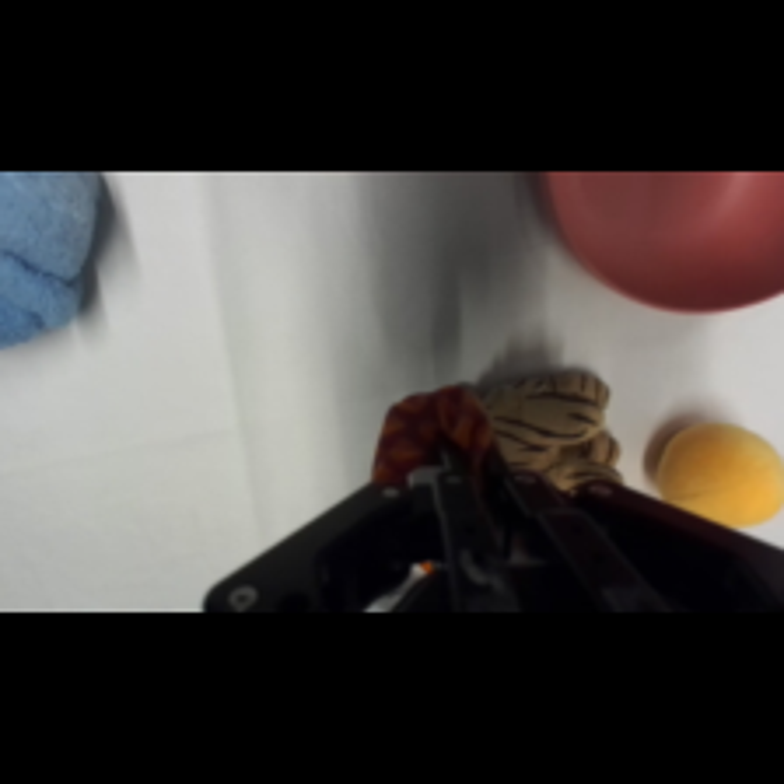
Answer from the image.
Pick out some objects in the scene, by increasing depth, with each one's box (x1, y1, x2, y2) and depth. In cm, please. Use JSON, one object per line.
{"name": "blue towel", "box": [0, 172, 102, 346], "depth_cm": 22.8}
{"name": "tiger striped plush toy", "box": [483, 371, 623, 494], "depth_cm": 23.0}
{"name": "yellow ball", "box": [658, 424, 784, 528], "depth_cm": 25.5}
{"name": "red bowl", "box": [546, 172, 784, 312], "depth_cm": 26.1}

